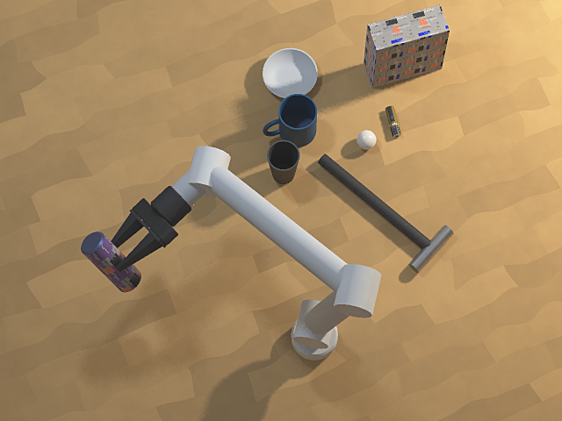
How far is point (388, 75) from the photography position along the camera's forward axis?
3645 mm

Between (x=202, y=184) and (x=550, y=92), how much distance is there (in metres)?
0.824

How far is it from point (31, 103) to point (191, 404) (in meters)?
0.728

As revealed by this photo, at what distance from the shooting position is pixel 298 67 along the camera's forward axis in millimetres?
3694

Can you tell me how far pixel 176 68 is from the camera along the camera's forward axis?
369.9 cm

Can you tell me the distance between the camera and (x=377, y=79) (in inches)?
143.49

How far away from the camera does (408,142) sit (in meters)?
3.644

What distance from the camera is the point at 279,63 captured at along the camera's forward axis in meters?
3.694

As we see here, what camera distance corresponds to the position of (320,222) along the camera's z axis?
358.8 cm

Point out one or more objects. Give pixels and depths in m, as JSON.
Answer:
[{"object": "battery", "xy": [392, 121], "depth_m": 3.639}, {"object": "ball", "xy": [366, 139], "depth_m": 3.605}]

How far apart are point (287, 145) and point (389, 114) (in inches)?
9.63

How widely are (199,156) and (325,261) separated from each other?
0.354 meters

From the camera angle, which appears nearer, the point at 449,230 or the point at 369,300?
the point at 369,300

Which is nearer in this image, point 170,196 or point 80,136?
point 170,196

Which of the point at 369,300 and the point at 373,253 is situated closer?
the point at 369,300

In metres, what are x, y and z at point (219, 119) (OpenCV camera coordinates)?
(-0.127, -0.189, 3.662)

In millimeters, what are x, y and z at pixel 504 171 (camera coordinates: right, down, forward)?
(460, -80, 3622)

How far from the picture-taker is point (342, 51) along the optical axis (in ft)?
12.174
